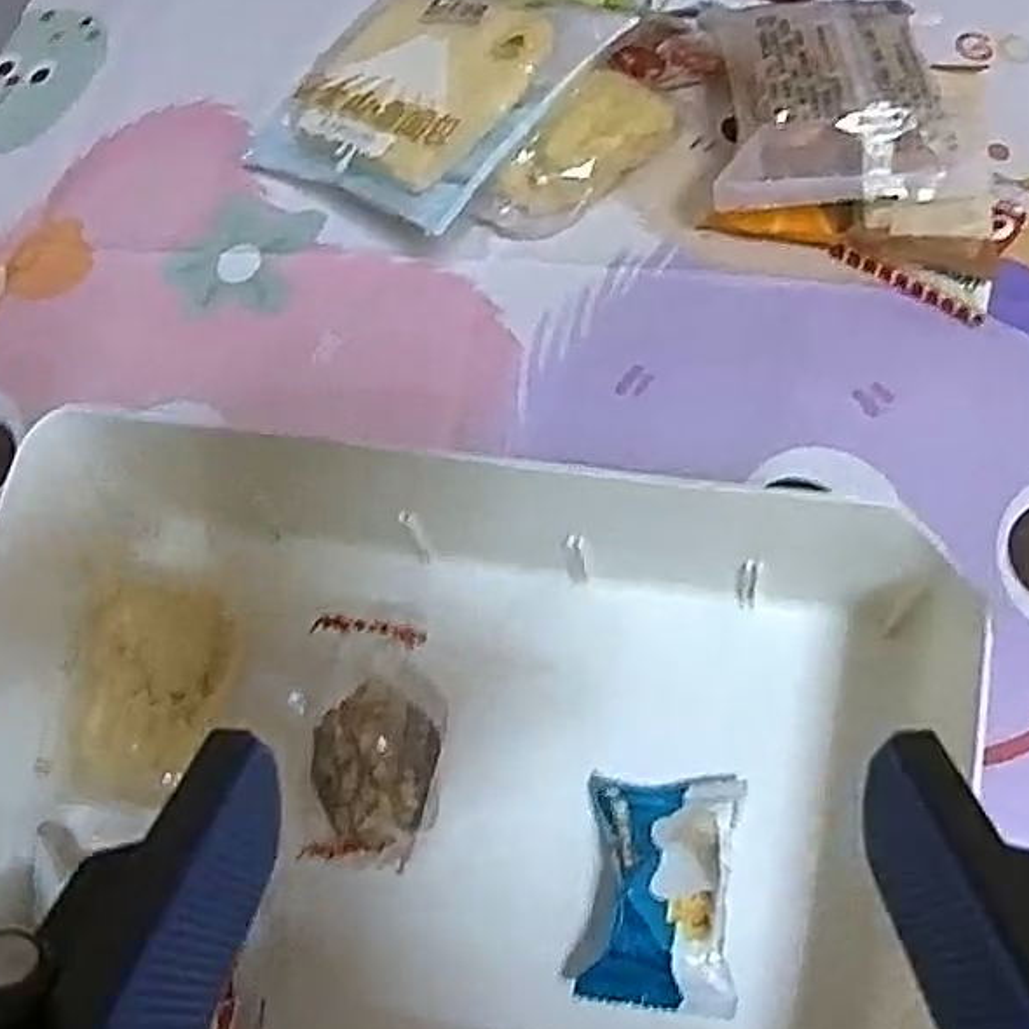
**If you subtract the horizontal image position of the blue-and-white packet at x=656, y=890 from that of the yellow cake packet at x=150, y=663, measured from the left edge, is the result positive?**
no

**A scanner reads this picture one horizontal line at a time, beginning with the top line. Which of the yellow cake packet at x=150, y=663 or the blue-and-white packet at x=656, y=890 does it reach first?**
the yellow cake packet

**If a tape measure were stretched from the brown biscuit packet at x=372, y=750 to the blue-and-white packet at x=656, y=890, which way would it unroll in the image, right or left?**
right

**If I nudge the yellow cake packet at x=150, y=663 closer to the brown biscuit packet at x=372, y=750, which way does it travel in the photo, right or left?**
right

